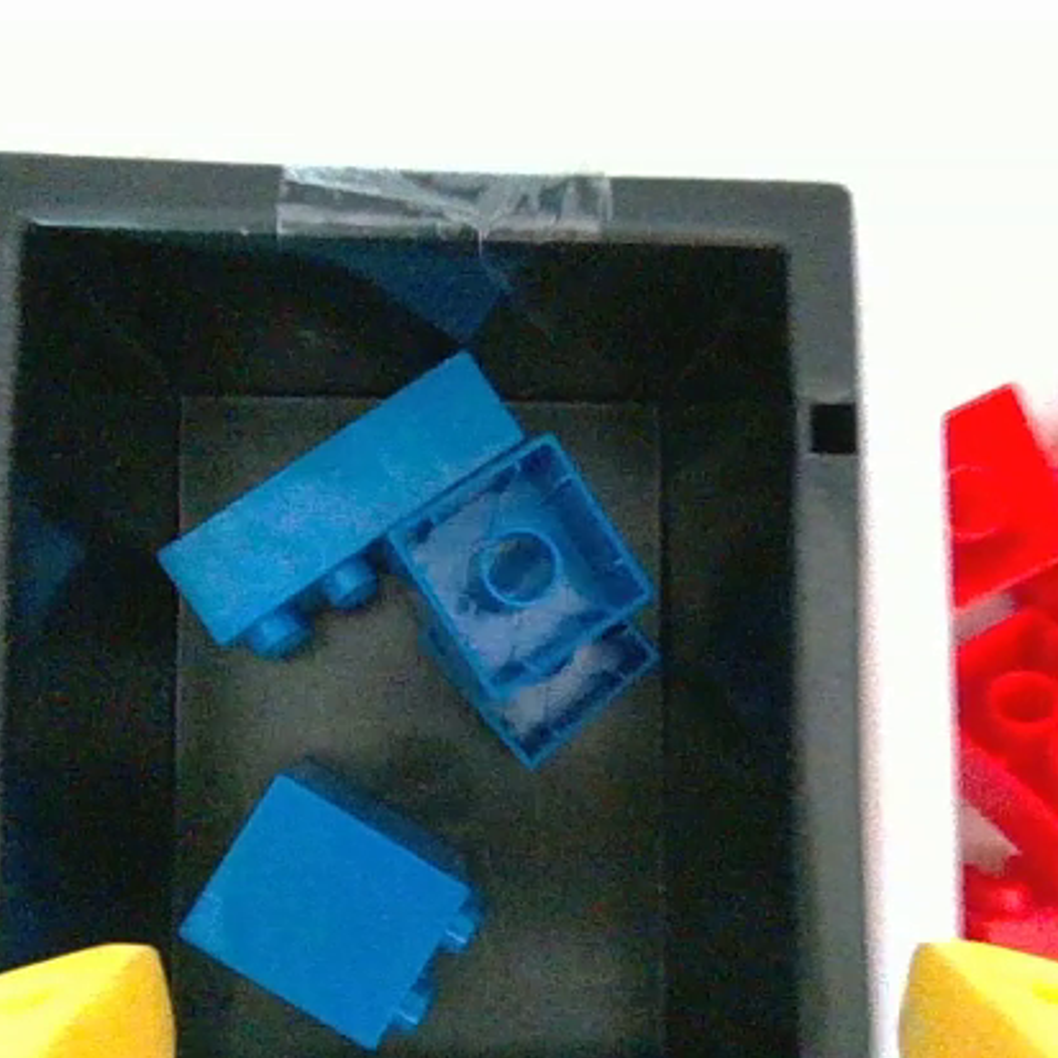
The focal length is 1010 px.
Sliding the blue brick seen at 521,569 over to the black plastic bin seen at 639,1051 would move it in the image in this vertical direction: down.
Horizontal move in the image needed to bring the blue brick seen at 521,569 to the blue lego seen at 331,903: left.
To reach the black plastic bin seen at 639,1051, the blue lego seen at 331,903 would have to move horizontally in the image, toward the right.
